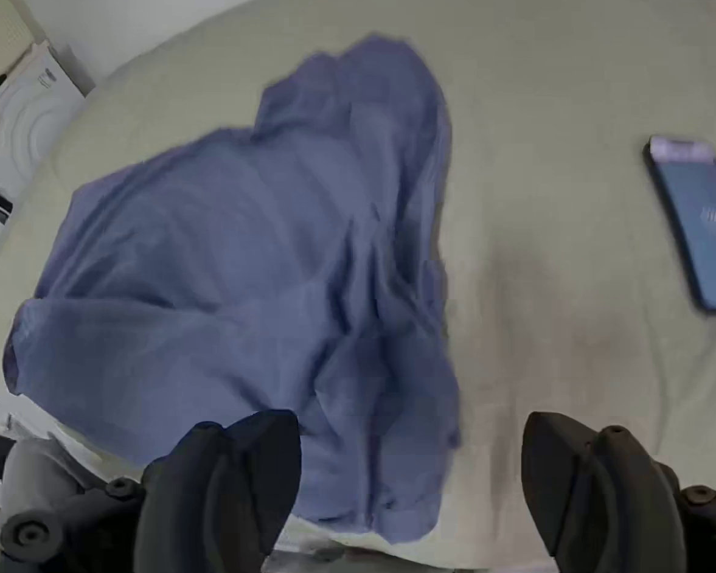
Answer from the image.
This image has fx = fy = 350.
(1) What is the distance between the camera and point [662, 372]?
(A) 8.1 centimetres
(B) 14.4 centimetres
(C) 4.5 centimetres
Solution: B
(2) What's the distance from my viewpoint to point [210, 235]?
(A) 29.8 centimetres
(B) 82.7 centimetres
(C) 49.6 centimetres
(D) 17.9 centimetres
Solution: A
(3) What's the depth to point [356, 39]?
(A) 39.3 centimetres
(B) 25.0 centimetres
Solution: A
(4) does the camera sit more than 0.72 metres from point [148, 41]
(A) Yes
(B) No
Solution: A
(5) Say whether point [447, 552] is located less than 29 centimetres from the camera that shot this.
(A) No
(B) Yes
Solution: B
